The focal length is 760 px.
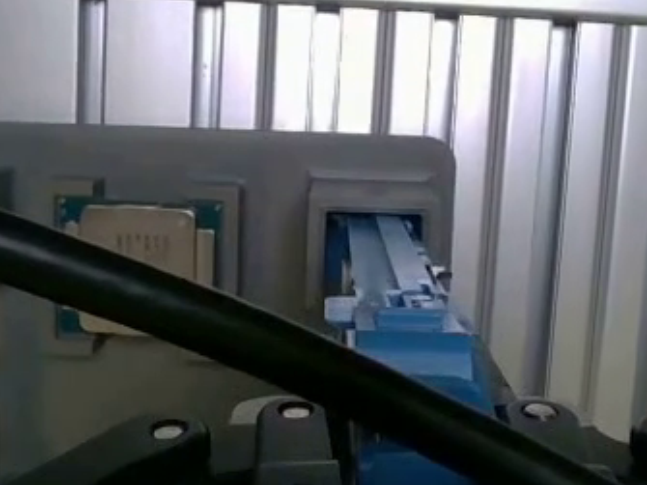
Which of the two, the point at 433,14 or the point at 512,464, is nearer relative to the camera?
the point at 512,464

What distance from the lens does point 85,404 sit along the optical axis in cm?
27.1

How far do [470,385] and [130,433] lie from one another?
4.8 cm

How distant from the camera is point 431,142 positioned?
10.05 inches

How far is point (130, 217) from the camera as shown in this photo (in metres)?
0.243

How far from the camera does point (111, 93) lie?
256 mm

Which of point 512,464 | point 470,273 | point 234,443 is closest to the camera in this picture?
point 512,464

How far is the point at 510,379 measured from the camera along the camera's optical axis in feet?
0.902

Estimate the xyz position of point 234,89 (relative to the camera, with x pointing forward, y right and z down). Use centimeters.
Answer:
(25.6, -3.0, -5.2)

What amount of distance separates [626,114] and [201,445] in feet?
0.677

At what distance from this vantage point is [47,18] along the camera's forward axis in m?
0.253

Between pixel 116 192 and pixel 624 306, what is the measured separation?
0.179m

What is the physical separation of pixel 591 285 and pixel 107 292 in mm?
222

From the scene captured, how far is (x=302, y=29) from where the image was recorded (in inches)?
9.96

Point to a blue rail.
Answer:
(410, 339)

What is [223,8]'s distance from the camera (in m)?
0.253

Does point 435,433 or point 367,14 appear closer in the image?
point 435,433

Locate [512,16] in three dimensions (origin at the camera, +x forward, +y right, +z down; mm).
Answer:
(252, 65, -77)
